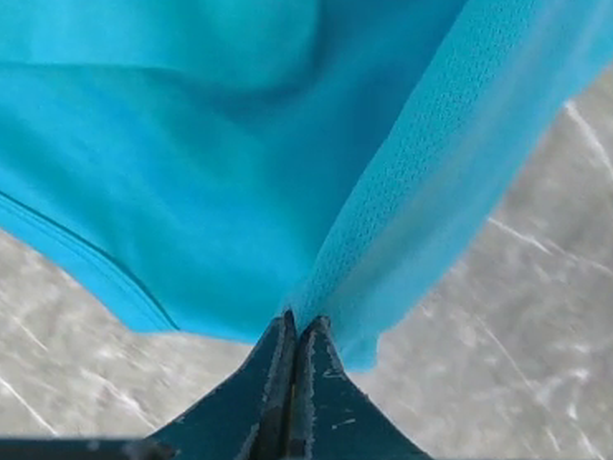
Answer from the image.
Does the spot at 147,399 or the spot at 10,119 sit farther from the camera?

the spot at 147,399

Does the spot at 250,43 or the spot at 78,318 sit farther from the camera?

the spot at 78,318

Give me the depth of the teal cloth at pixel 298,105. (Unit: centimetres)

around 20.2 cm

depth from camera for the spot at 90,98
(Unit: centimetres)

around 20.4 cm

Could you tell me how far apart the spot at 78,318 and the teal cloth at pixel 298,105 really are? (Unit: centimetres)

around 11.5 cm

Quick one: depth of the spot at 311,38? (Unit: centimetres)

around 19.3 cm

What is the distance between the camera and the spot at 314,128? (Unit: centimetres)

around 20.4 cm

